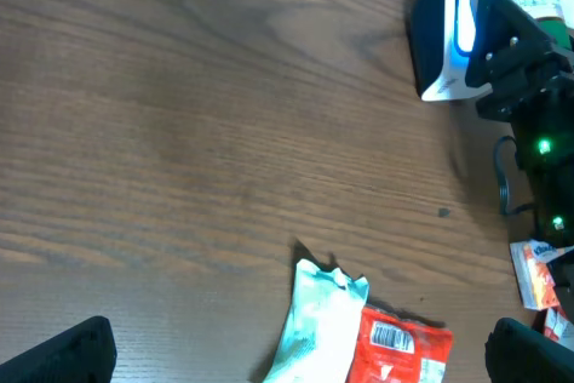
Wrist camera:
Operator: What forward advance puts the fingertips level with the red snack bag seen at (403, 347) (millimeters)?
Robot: About 197 mm, forward only.
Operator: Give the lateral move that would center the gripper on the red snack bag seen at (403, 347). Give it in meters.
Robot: Probably 0.099 m to the right.
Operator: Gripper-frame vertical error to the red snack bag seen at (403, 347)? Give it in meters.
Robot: Shift 0.211 m down.
